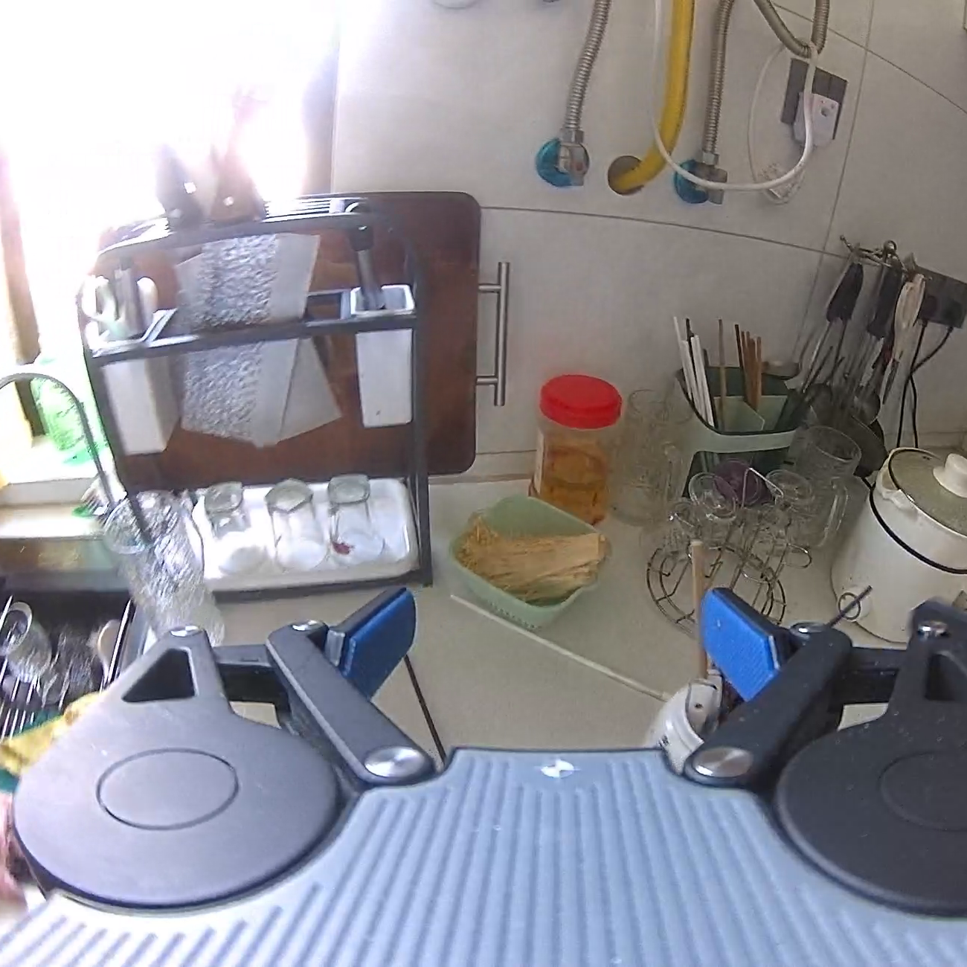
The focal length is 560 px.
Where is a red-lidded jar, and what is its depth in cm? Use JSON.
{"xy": [579, 407], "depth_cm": 59.8}
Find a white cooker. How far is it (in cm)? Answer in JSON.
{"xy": [930, 521], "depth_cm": 48.3}
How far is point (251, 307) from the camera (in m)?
0.366
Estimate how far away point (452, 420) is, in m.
0.579
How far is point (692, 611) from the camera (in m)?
0.585
